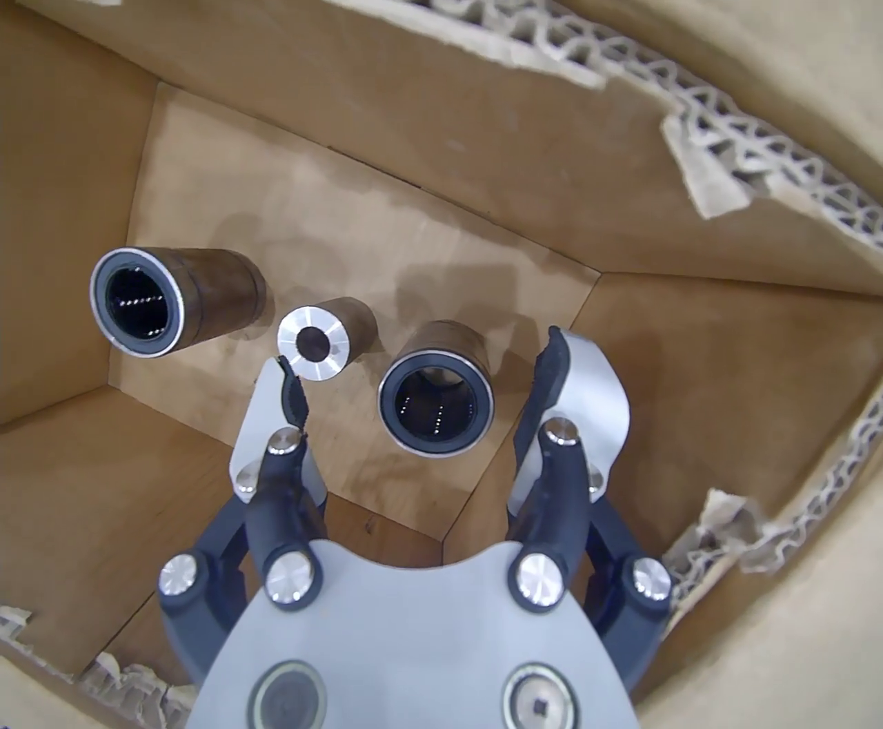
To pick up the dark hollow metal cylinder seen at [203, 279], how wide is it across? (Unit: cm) roughly 4.9 centimeters
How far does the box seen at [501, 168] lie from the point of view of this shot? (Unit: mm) roughly 92 millimeters
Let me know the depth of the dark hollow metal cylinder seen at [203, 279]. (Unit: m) roughly 0.157 meters
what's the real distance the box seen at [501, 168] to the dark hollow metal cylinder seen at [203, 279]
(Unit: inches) roughly 5.8 inches
